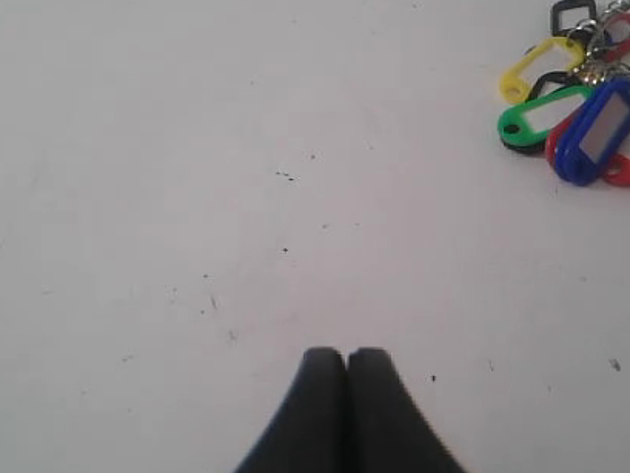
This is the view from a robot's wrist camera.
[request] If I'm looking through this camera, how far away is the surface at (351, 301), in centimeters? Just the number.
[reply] 28.0
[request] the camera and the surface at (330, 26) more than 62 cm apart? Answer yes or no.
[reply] No.
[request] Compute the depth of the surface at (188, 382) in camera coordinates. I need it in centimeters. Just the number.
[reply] 26.3
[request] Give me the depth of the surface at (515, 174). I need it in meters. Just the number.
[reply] 0.317
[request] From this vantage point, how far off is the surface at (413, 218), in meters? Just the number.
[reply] 0.305
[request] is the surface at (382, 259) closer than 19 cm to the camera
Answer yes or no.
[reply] No.
